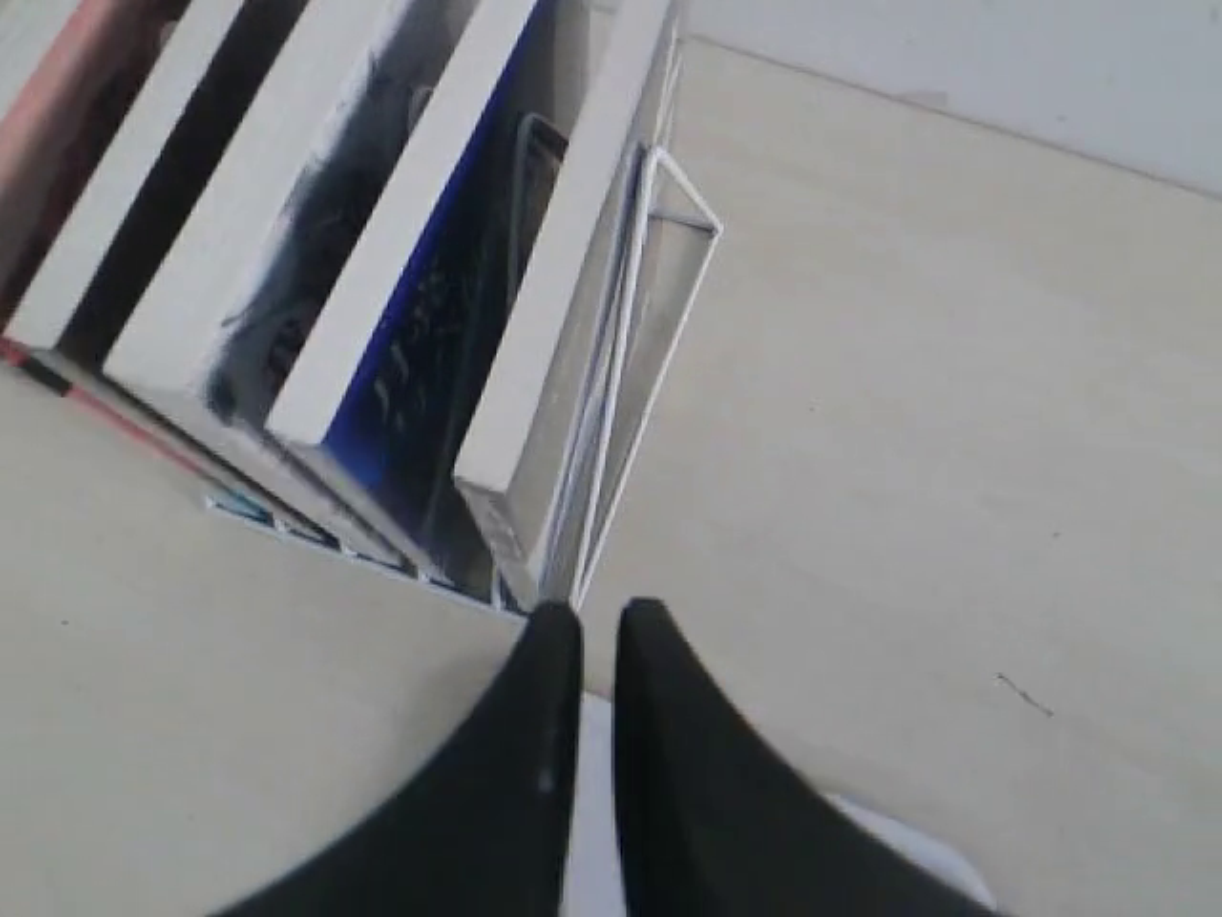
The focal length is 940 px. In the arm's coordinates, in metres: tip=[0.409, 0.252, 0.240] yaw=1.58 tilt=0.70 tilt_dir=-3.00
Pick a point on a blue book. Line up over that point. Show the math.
Blue book: at (449, 316)
Spot straight below the gripper: (660, 722)
Offset right in the picture ≈ -0.046 m
Offset up in the picture ≈ 0.089 m
Picture right, in the arm's axes = (cos(yaw), sin(yaw)) = (cos(1.58), sin(1.58)) = (-0.009, 1.000)
Picture up, in the arm's axes = (-sin(yaw), cos(yaw)) = (-1.000, -0.009)
Move = offset right × picture right + offset up × picture up = -0.046 × (-0.009, 1.000) + 0.089 × (-1.000, -0.009) = (-0.089, -0.047) m
New position = tip + move = (0.409, 0.252) + (-0.089, -0.047) = (0.320, 0.205) m
Length of the move = √((-0.089)² + (-0.047)²) = 0.101 m
Lined up before moving (within 0.02 m)? 0.101 ≥ 0.02, so no
